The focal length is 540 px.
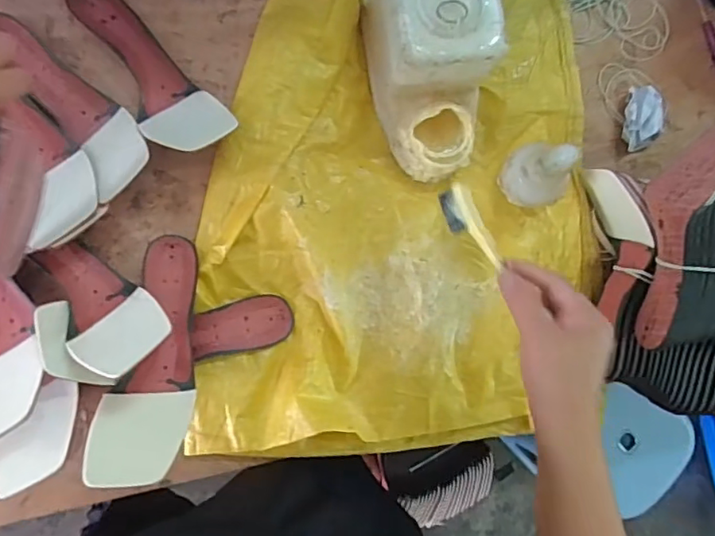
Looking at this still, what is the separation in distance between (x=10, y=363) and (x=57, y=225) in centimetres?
14.1

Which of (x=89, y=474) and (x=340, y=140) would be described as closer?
(x=89, y=474)

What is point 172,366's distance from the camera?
54.3 centimetres

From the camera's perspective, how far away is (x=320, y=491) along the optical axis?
55.3 centimetres

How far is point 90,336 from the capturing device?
48.9cm

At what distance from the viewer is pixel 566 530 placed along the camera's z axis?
381mm

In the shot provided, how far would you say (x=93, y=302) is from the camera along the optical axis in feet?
1.71

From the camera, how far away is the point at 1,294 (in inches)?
20.18

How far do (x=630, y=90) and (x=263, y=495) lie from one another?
608 millimetres

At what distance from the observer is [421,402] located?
22.92 inches

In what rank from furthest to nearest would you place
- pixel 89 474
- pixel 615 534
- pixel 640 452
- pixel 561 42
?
pixel 640 452 → pixel 561 42 → pixel 89 474 → pixel 615 534

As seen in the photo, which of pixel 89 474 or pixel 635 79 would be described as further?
pixel 635 79

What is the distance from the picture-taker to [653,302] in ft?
1.90

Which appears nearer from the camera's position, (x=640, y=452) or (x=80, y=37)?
(x=80, y=37)

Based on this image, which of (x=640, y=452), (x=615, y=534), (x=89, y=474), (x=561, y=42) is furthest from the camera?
(x=640, y=452)

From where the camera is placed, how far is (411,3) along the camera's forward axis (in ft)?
1.63

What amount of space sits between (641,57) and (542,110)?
16.4 cm

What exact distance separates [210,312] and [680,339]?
18.59 inches

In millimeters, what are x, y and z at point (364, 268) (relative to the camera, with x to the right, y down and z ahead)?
(7, 0, 587)

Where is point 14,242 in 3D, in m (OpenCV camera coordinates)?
(-0.279, -0.021, 0.426)

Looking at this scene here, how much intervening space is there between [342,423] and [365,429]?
0.03 meters

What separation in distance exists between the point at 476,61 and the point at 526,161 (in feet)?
0.41

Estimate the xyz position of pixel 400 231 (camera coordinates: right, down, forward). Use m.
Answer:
(0.046, -0.040, 0.598)
